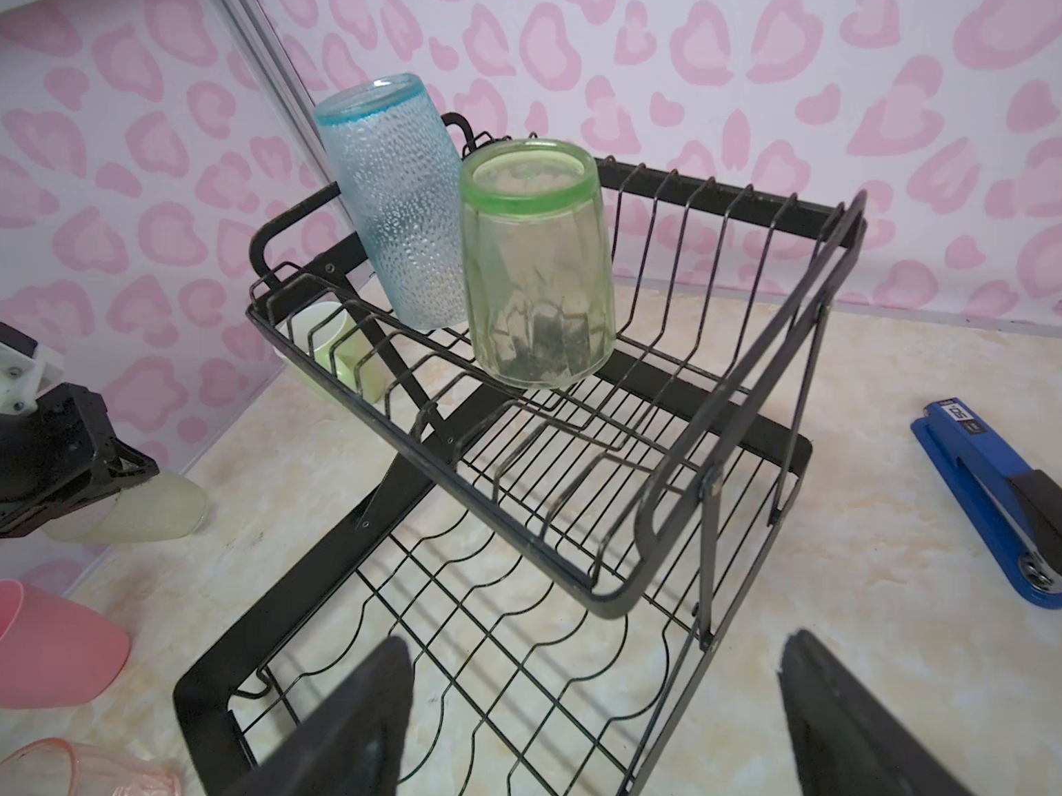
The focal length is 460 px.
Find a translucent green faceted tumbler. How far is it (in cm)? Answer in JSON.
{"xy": [537, 267], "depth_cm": 20.1}
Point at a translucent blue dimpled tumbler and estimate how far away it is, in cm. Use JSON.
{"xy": [395, 160], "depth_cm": 23.6}
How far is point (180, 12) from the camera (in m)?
0.53
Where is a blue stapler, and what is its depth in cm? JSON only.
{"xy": [1052, 548], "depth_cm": 29.6}
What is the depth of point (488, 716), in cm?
32.8
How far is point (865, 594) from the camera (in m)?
0.34
